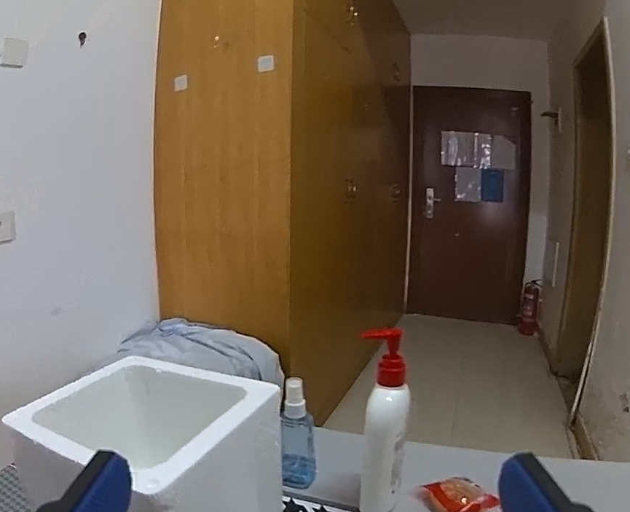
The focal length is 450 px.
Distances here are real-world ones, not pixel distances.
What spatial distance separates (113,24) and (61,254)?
85.8 cm

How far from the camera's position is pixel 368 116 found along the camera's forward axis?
242.3 centimetres

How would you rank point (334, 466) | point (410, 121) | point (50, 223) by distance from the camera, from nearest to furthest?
point (334, 466) → point (50, 223) → point (410, 121)

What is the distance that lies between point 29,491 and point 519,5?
3.579 metres

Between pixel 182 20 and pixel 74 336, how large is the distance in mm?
1259

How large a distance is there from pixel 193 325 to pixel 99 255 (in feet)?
1.524

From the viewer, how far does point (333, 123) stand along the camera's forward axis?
6.161ft

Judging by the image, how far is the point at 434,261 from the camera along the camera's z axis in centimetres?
383.1

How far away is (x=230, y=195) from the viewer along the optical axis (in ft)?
5.176

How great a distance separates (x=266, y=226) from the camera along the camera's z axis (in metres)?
1.547

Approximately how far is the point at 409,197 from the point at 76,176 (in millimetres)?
3005

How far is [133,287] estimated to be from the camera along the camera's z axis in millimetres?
1611

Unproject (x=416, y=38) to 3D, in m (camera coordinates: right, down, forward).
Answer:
(0.895, -1.994, 3.641)

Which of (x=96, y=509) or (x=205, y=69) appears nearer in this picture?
(x=96, y=509)

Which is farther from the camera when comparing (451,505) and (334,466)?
(334,466)

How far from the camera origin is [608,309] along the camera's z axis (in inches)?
65.59

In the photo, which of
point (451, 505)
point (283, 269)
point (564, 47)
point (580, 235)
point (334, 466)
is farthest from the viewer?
point (564, 47)

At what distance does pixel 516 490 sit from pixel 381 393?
1.052 feet

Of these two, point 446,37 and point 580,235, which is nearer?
point 580,235

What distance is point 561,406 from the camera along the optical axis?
2.118 meters

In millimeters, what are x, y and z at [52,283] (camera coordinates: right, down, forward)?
(-830, 59, 1238)

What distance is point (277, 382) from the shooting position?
1509 millimetres

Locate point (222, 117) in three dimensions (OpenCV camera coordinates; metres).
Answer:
(-0.330, -0.509, 1.548)
